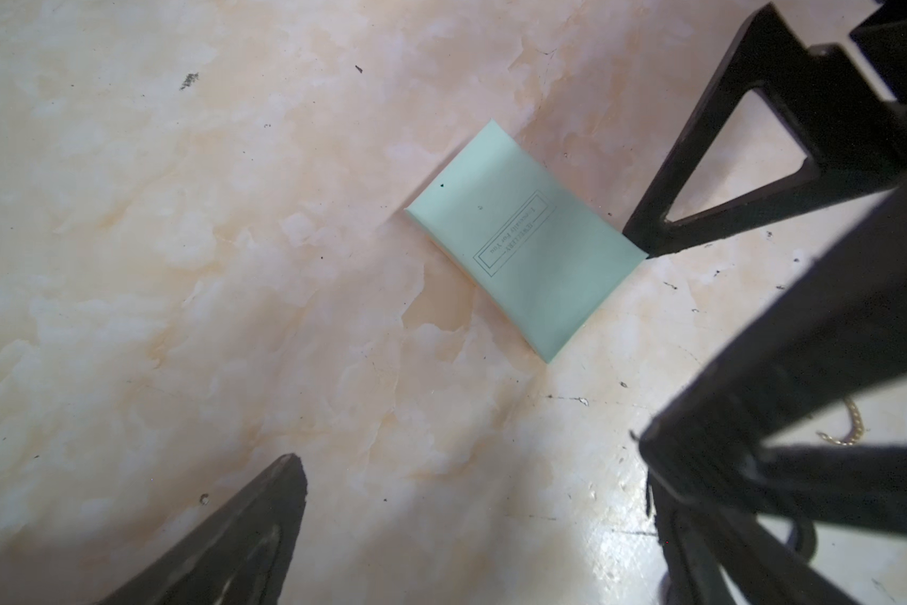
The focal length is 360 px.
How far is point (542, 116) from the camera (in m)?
0.202
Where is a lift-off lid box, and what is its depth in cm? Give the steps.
Pixel: (528, 245)
Edge pixels: (444, 167), (596, 308)
Size in pixels = √((596 - 444)² + (308 - 167)²) = 207 px
Real size ≈ 7.6 cm
Depth = focal length × real size / size in pixels = 360 × 7.6 / 207 = 13.2 cm
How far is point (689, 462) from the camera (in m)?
0.064
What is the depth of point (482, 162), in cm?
14.1
